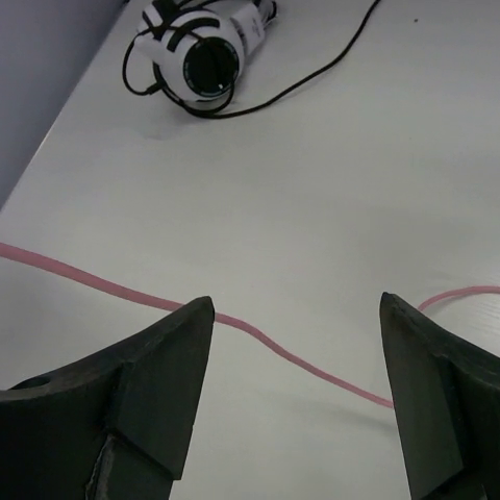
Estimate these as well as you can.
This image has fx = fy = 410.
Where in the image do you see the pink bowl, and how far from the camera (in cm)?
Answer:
I can't see the pink bowl here.
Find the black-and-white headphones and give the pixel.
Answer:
209,58
